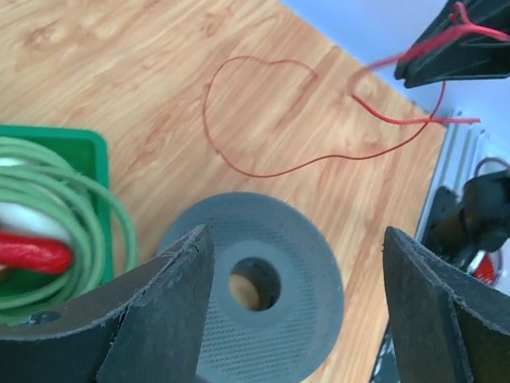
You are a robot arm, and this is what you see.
finger-to-grey spool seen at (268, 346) gap (cm) = 28.8
remaining stroke from the jaw tips to the green tray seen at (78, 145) (cm) = 21.7
the green tray left-right relation to gripper = left
